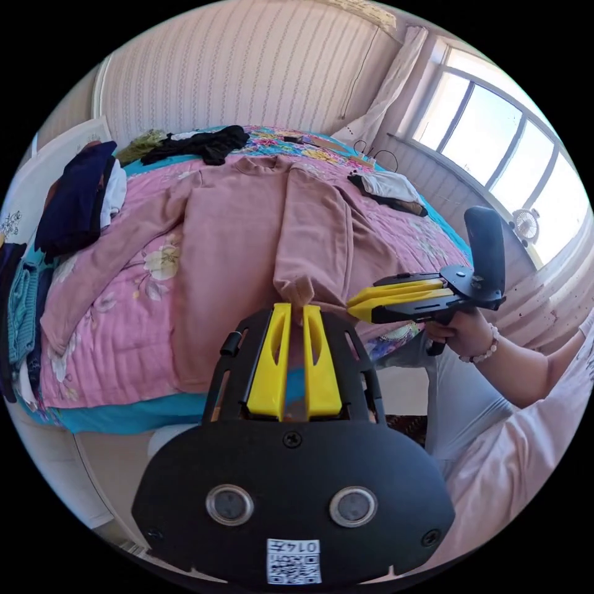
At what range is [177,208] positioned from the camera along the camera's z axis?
329 mm

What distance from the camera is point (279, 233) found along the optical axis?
36.4 centimetres

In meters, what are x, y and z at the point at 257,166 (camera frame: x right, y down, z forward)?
(-0.152, -0.501, 0.510)

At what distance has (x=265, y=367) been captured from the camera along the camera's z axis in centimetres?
7.6

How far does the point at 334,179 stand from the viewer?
0.646 metres

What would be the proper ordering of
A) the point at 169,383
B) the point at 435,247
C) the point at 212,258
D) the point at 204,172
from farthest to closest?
the point at 435,247 > the point at 204,172 > the point at 212,258 > the point at 169,383

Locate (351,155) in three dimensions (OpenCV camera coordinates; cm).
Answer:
(39.9, -112.9, 101.3)

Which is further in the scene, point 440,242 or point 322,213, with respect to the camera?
point 440,242

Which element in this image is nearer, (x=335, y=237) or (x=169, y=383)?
(x=169, y=383)

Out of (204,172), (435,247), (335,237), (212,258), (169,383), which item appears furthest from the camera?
(435,247)

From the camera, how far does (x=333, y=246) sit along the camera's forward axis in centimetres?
36.4

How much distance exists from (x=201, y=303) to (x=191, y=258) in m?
0.101

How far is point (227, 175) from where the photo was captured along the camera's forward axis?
0.498m

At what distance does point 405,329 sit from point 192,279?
0.477m

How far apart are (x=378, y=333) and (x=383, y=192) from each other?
683mm

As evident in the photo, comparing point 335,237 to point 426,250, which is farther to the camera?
point 426,250

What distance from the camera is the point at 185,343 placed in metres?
0.219

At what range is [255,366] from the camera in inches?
2.97

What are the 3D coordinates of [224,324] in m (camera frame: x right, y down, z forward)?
(-0.108, 0.031, 0.235)

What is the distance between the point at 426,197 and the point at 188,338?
2.198m

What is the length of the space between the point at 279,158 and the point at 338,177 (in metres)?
0.292

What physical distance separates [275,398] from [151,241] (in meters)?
0.426

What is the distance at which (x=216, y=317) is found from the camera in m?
0.238
